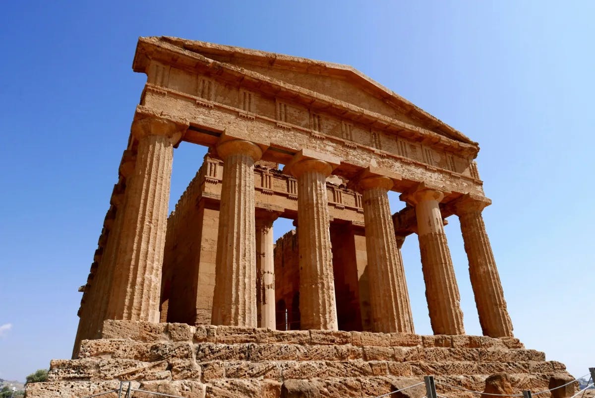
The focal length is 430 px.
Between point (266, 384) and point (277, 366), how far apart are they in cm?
48

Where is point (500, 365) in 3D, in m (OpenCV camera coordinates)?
(5.08, 4.18, 10.66)

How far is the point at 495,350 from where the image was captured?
437 inches

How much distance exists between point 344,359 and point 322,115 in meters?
7.69

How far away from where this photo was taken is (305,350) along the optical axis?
8.61 m

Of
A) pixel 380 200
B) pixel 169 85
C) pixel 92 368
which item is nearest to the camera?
pixel 92 368

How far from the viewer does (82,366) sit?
6551 millimetres

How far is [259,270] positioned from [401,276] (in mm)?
4807

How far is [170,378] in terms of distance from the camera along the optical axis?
6.99m

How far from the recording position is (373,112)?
1445 cm

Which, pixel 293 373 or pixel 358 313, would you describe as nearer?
pixel 293 373

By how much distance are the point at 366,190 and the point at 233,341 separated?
7.08m

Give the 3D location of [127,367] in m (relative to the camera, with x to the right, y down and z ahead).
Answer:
(-2.76, 2.74, 6.90)

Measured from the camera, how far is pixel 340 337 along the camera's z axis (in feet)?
30.5

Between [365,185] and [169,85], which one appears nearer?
[169,85]

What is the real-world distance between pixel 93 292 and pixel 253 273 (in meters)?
8.55

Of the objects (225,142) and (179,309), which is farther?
(179,309)

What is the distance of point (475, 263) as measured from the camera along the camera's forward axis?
573 inches

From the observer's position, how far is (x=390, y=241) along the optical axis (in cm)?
1278

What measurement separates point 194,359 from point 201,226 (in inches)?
283

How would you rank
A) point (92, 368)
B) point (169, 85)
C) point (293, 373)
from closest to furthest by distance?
1. point (92, 368)
2. point (293, 373)
3. point (169, 85)

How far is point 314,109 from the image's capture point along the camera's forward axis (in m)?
13.6

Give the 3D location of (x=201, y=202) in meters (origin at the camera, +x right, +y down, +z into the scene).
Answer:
(-3.28, 0.13, 14.46)
